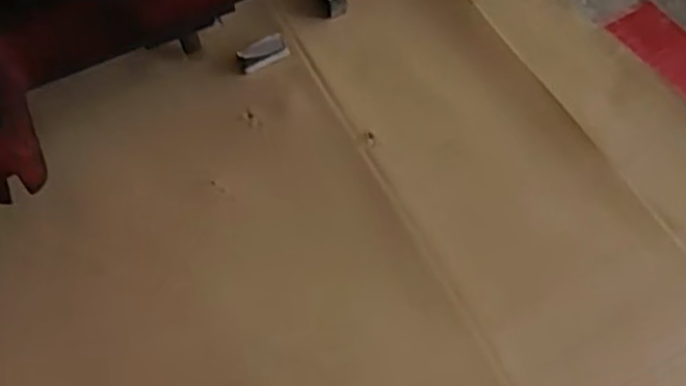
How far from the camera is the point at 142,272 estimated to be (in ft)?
1.076

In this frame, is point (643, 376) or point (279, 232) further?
point (279, 232)

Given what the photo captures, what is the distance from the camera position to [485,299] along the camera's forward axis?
0.304 metres

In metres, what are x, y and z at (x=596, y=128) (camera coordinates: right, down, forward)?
(0.119, -0.030, 0.348)

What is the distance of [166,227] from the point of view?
1.120 feet

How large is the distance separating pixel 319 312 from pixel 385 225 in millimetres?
49

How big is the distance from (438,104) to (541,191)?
0.070 m

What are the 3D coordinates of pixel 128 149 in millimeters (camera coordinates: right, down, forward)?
(-106, -22, 365)

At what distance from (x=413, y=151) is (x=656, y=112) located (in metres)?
0.116

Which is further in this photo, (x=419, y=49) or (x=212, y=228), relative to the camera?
(x=419, y=49)

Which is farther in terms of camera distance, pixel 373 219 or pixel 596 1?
pixel 596 1

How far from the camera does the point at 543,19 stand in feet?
1.284

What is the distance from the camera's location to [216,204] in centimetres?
34.7

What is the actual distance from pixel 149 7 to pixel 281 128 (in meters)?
0.084

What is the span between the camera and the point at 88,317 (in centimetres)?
31.5

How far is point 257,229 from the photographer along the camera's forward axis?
33.7 centimetres

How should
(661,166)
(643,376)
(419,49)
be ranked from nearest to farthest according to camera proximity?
(643,376) → (661,166) → (419,49)

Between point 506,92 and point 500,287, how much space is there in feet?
0.357

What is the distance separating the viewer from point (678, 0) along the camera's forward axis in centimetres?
39.7

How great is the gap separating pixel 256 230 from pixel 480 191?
103mm

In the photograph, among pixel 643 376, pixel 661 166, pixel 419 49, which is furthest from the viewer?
pixel 419 49

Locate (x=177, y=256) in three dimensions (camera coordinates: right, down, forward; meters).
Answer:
(-0.075, 0.029, 0.333)

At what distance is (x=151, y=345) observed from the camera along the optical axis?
0.308 m
